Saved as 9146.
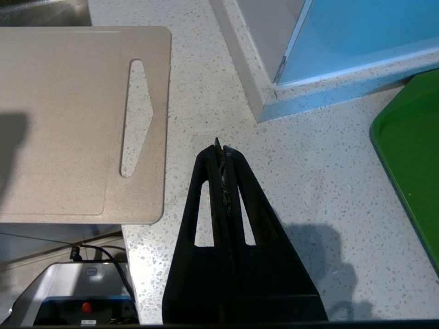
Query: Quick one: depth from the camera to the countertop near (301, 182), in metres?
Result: 0.324 m
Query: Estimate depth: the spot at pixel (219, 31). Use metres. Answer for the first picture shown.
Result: 0.388 m
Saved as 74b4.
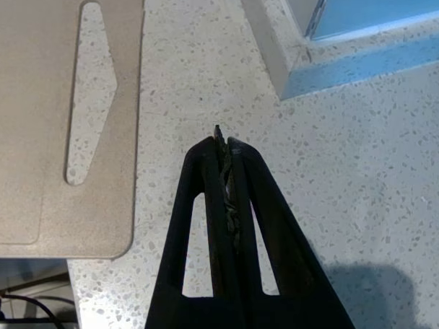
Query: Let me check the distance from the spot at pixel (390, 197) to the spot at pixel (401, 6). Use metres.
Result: 0.124 m
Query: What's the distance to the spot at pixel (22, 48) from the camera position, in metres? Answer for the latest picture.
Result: 0.350 m
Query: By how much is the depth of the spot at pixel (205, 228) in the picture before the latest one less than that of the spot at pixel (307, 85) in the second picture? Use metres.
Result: 0.045 m
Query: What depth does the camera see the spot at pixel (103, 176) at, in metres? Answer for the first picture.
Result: 0.309 m
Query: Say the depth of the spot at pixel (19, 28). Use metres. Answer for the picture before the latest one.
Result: 0.367 m
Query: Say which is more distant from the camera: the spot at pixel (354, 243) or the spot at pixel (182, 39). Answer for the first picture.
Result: The spot at pixel (182, 39)
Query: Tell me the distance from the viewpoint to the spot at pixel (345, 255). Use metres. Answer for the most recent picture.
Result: 0.308 m
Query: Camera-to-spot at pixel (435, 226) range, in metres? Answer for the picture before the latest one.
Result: 0.314 m
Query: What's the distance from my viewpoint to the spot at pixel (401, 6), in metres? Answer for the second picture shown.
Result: 0.302 m
